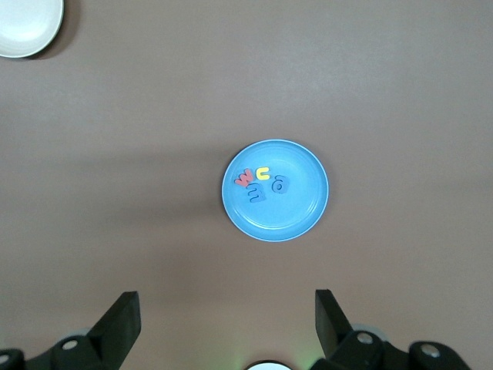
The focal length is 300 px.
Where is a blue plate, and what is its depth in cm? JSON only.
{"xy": [274, 183], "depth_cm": 56.7}
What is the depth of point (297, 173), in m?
0.56
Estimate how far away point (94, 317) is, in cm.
66.4
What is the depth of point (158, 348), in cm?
67.9
